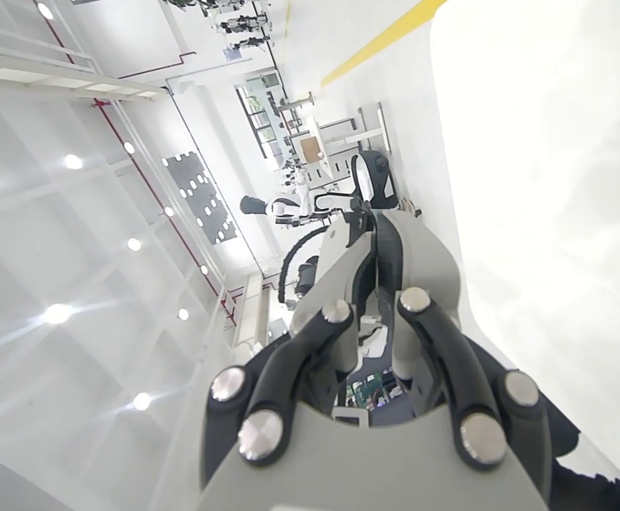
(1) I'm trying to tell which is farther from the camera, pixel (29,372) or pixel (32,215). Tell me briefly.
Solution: The farther one is pixel (32,215).
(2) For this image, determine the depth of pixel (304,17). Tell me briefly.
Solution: Estimated at 4.0m.
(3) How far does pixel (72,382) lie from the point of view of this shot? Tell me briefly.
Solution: 4.3m or so.
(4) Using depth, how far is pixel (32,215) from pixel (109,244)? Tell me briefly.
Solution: Around 1.0m, point to point.
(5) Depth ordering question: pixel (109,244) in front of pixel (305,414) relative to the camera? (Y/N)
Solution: N
